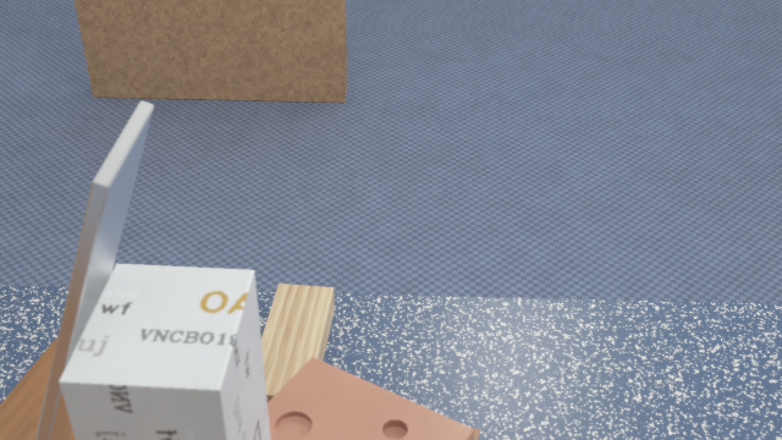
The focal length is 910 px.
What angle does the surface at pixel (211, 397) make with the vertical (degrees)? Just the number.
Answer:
0
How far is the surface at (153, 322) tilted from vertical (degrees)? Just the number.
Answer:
90
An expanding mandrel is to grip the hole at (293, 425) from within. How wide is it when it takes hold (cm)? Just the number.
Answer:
1.7
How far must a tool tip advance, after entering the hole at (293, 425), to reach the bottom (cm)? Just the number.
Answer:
0.3
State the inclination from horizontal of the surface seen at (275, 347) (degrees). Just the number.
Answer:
0
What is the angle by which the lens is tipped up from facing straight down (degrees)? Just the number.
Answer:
54
